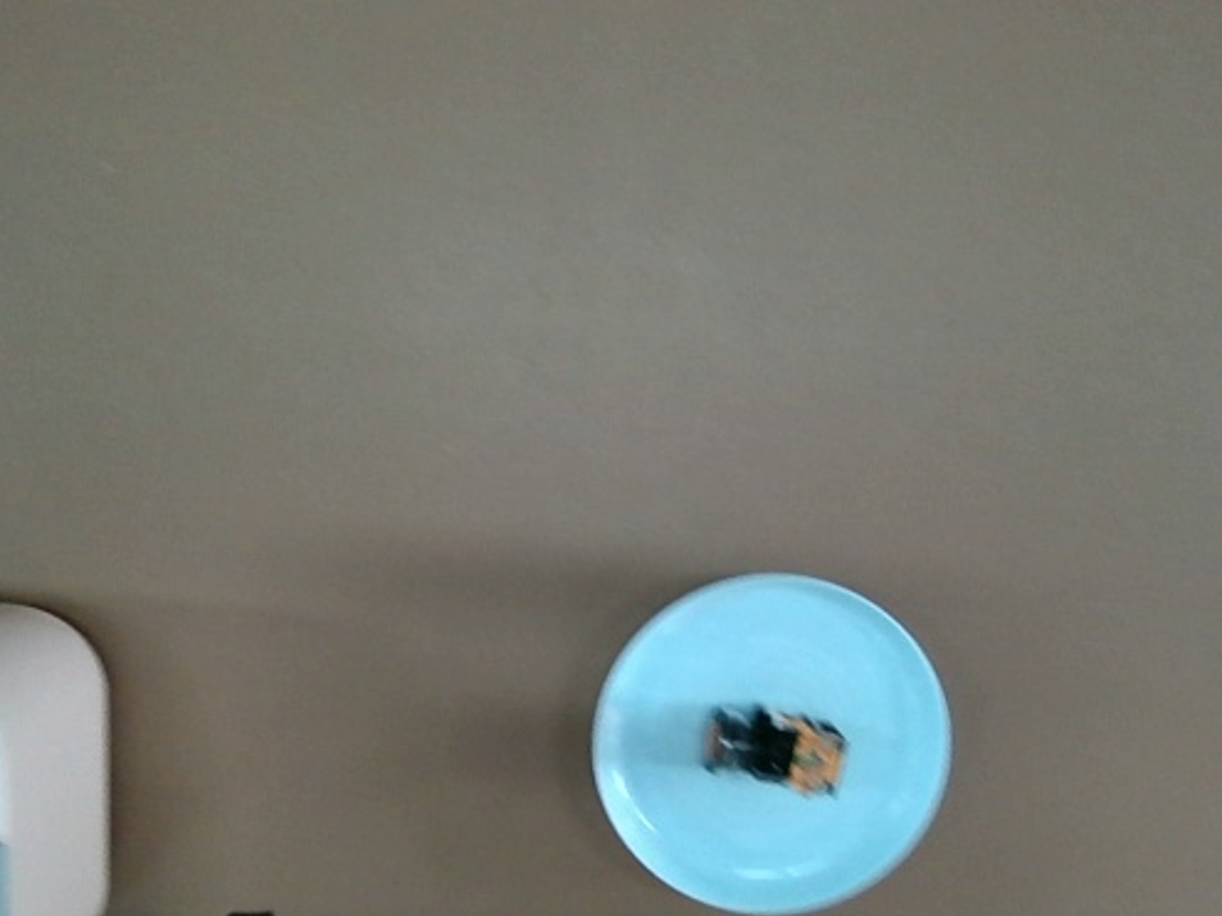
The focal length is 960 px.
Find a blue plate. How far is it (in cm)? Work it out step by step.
Location: (791, 643)
Edge pixels: (593, 744), (949, 744)
Size in the image = 949 − 593 = 356 px
Real size ≈ 18.8 cm
Distance = focal length × real size ÷ size in the image = 960 × 18.8 ÷ 356 = 50.7 cm
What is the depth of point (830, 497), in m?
0.498
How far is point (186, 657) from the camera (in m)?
0.511
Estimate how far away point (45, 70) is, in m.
0.462
